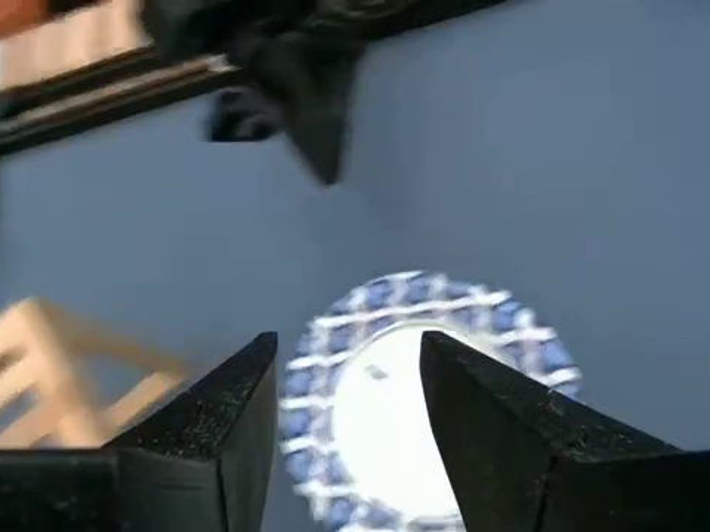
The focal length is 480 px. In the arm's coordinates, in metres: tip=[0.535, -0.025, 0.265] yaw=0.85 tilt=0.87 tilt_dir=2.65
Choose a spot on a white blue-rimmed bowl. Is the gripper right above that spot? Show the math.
White blue-rimmed bowl: pixel (355, 438)
Where the gripper would land: (417, 466)
Error right in the picture ≈ -0.040 m
Error up in the picture ≈ 0.020 m
Picture right, in the arm's axes = (cos(yaw), sin(yaw)) = (cos(0.85), sin(0.85)) = (0.660, 0.751)
Picture up, in the arm's axes = (-sin(yaw), cos(yaw)) = (-0.751, 0.660)
Move = error right · picture right + error up · picture up = -0.040 · (0.660, 0.751) + 0.020 · (-0.751, 0.660) = (-0.041, -0.017) m
Target = tip + move = (0.535, -0.025) + (-0.041, -0.017) = (0.494, -0.042) m
Distance to move = √((-0.041)² + (-0.017)²) = 0.044 m
Lined up (within 0.02 m)? 0.044 ≥ 0.02, so no
